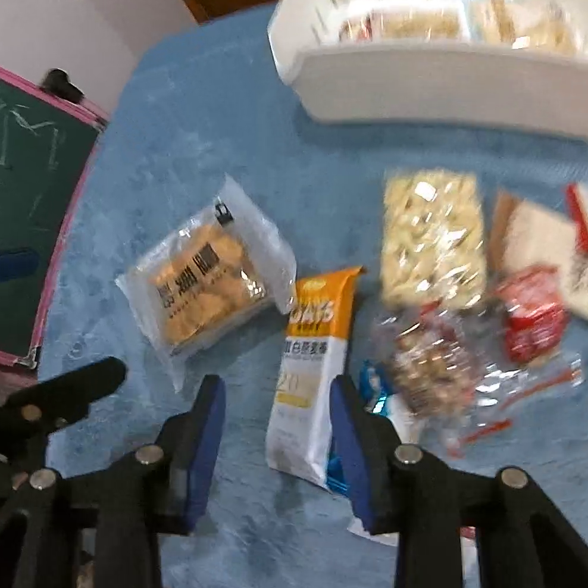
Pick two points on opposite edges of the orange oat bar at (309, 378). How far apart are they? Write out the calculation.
Physical size ≈ 11.7 cm
Endpoints: (294, 476), (327, 272)
Size in pixels = √((327 − 294)² + (476 − 272)²) = 207 px
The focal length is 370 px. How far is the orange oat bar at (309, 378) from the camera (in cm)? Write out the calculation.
Distance from the camera = focal length × physical size / size in pixels = 370 × 11.7 / 207 = 20.9 cm
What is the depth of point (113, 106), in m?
0.998
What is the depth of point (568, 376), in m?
0.161
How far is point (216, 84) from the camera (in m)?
0.352
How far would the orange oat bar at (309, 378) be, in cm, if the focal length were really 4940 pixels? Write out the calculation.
Distance from the camera = focal length × physical size / size in pixels = 4940 × 11.7 / 207 = 279.2 cm
